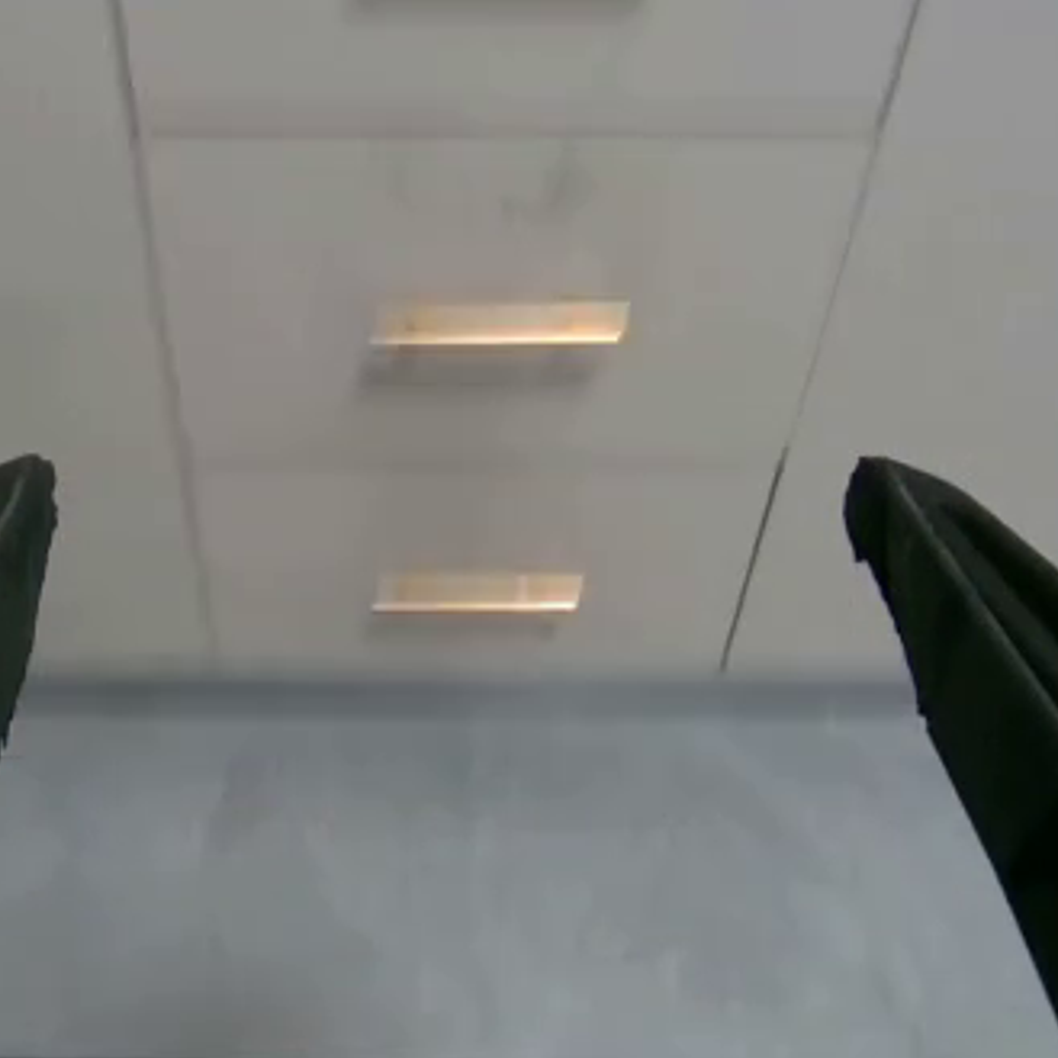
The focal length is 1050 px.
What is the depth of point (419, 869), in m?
0.79
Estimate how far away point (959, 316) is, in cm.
63.2
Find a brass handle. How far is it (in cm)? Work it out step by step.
Location: (419, 593)
Edge pixels: (374, 594), (580, 594)
Span in pixels = 580 - 374 = 206 px
True span ≈ 15.6 cm
Distance = focal length · true span / span in pixels = 1050 · 15.6 / 206 = 79.5 cm
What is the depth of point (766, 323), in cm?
63.4
